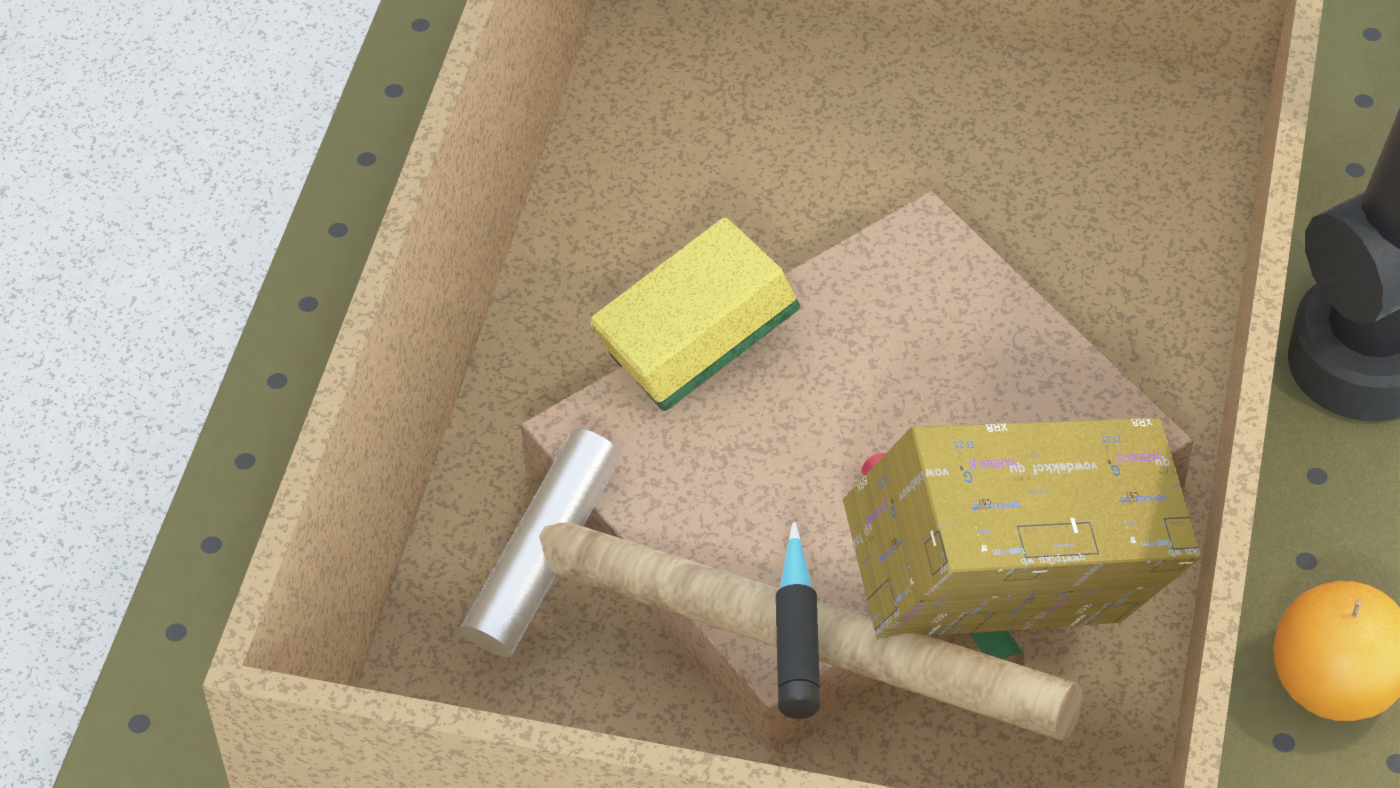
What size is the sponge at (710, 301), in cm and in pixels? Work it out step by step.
True span ≈ 8.7 cm
Opposite edges: (624, 367), (768, 257)
Apparent span = √((768 - 624)² + (367 - 257)²) = 181 px
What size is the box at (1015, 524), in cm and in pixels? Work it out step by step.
True span ≈ 14.4 cm
Opposite edges: (852, 536), (1188, 513)
Apparent span = √((1188 - 852)² + (536 - 513)²) = 337 px
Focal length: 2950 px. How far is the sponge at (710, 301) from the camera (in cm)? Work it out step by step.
Distance = focal length · true span / apparent span = 2950 · 8.7 / 181 = 141.8 cm
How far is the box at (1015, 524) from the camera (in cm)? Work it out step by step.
Distance = focal length · true span / apparent span = 2950 · 14.4 / 337 = 126.1 cm
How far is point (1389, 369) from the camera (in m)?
1.44
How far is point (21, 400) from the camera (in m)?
2.36
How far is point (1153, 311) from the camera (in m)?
1.50
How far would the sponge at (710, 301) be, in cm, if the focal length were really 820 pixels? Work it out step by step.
Distance = focal length · true span / apparent span = 820 · 8.7 / 181 = 39.4 cm
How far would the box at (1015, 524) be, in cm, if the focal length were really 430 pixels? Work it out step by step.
Distance = focal length · true span / apparent span = 430 · 14.4 / 337 = 18.4 cm
